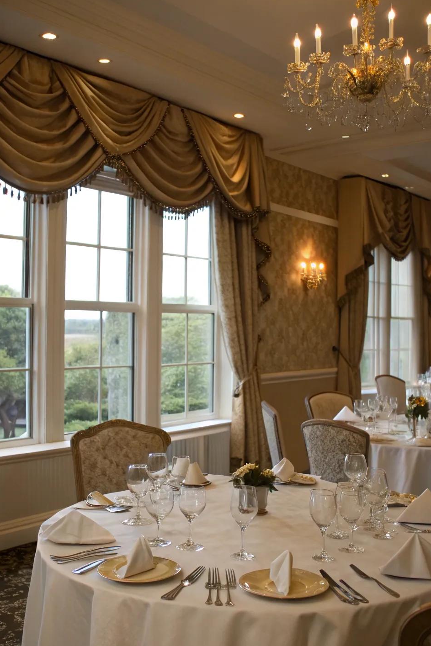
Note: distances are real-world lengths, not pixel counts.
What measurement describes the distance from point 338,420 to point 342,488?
8.53ft

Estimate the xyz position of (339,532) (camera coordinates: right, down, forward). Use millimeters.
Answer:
(419, 709, 2183)

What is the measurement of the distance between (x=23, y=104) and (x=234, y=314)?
2.55 m

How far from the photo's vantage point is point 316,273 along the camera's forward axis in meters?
7.11

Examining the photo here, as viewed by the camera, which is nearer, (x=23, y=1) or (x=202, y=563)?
(x=202, y=563)

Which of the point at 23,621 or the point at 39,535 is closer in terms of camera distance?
the point at 39,535

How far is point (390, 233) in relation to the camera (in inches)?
331

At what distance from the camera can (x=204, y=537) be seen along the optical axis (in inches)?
84.6

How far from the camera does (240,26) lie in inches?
166

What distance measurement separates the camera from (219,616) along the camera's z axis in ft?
5.27

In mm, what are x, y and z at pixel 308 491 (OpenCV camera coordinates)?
(392, 713, 2734)

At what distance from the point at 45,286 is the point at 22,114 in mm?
1132

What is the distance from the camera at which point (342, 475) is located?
3738 millimetres

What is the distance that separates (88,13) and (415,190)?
5.88 m

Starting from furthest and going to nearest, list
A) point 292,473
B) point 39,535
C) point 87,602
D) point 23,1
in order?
point 23,1, point 292,473, point 39,535, point 87,602

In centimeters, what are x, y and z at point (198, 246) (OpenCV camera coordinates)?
(-15, -70, 590)

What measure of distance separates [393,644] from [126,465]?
1.78 m

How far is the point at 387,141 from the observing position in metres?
5.90

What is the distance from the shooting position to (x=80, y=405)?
4.84 m

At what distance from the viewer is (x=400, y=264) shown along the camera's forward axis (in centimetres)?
939

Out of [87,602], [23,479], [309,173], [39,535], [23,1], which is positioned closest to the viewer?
[87,602]

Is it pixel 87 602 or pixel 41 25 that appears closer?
pixel 87 602

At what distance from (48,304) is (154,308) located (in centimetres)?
105
